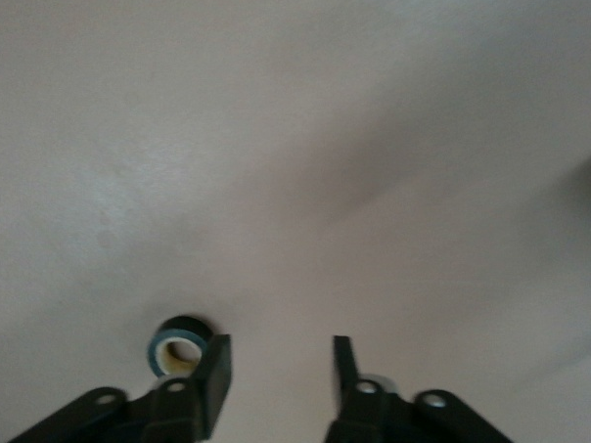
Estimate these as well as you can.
[request] What is the depth value of the spot at pixel column 442, row 128?
[reply] 26.1 cm
[request] What is the depth value of the black tape roll at column 179, row 346?
[reply] 30.7 cm
[request] What is the depth value of the spot at pixel column 256, row 245?
[reply] 28.4 cm
[request] What is the depth value of the spot at pixel column 497, row 145?
[reply] 26.5 cm
[request] What is the depth value of the spot at pixel column 101, row 404?
[reply] 10.6 cm
[request] What is the depth value of the spot at pixel column 510, row 149?
[reply] 26.6 cm
[request] Along the viewing direction, how far away is the spot at pixel column 172, row 121?
[reply] 25.6 cm
[request] Where along the depth axis is the spot at pixel column 441, row 12, counting from the camera?
[reply] 24.0 cm
